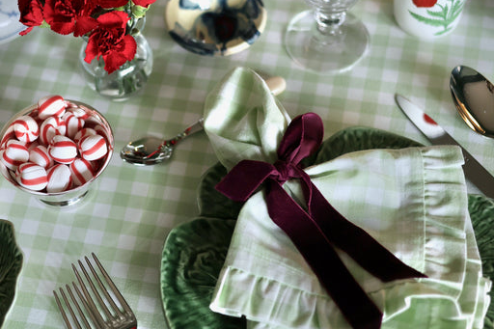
**Question:** If I'm looking through this camera, how far away is the silver spoon near (165, 148) (meters)?
**Answer:** 0.834

